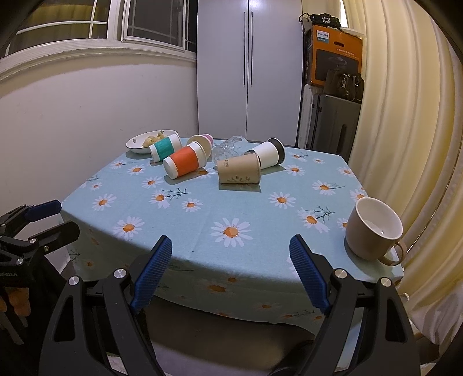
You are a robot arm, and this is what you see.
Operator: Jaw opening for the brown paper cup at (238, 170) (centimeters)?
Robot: 5.7
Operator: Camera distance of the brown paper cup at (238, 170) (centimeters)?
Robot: 36.5
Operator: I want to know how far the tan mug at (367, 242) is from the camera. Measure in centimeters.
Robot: 19.0
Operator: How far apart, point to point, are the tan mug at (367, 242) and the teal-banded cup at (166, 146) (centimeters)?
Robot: 51.4
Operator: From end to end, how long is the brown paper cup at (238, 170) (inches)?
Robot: 3.4
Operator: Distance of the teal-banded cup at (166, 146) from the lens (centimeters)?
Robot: 47.6
